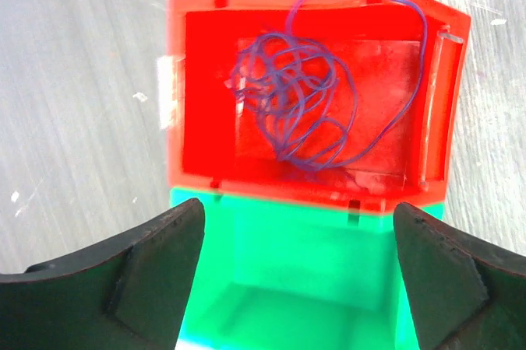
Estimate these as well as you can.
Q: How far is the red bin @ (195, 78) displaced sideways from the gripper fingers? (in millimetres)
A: left 68 mm
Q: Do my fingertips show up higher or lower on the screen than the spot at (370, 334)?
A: higher
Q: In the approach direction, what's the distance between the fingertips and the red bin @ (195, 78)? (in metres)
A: 0.104 m
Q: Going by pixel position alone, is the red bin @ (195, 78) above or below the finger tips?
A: above
